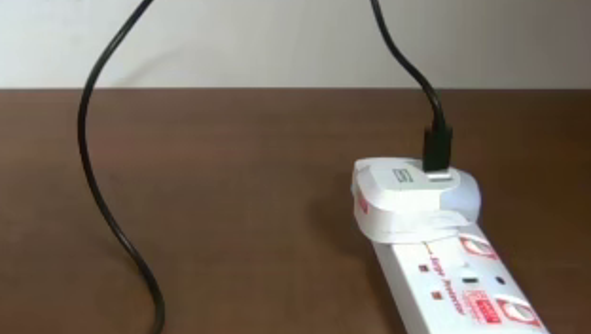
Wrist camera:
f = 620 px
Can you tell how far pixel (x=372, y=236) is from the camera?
14.9 inches
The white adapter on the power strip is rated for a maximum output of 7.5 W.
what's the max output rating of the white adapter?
7.5 W
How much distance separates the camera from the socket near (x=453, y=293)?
13.2 inches
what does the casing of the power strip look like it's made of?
white plastic
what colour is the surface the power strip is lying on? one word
Brown
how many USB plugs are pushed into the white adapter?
There is one USB plug in it.
